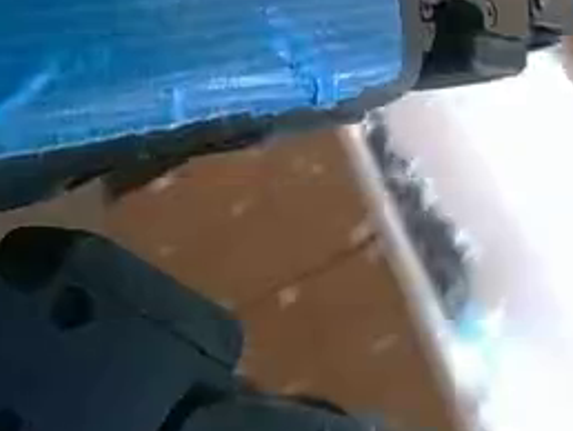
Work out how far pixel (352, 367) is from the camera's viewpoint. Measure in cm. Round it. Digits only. 201
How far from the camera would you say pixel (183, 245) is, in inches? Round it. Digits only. 97
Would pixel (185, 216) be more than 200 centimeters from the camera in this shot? yes
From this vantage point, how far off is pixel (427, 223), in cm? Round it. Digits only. 247
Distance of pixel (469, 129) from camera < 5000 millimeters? yes
